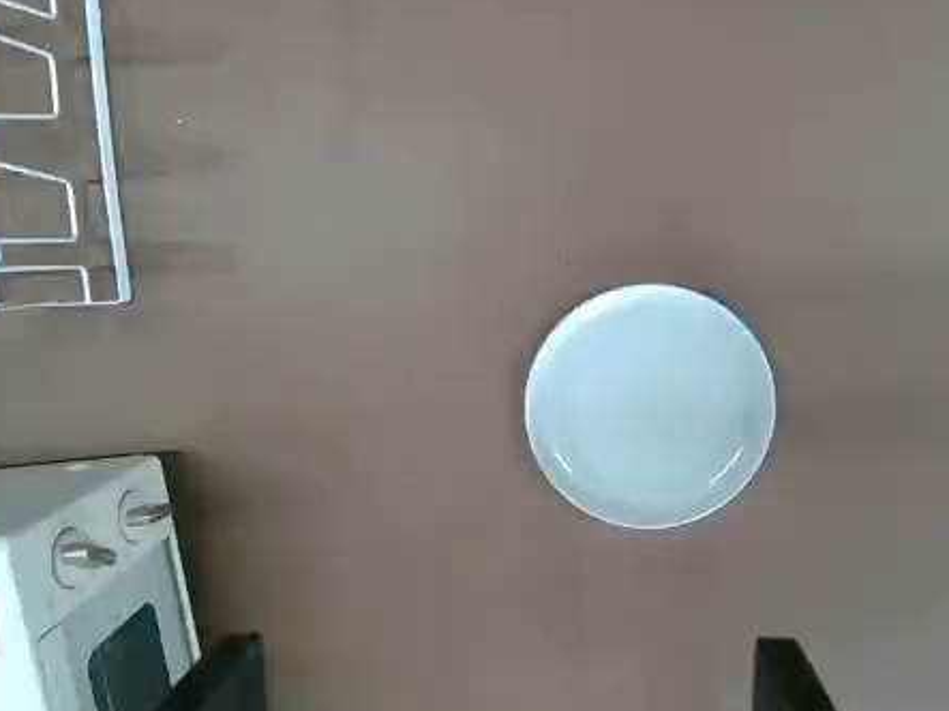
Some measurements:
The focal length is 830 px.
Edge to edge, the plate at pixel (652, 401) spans 185 millimeters.
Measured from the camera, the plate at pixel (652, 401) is 629 millimeters away.
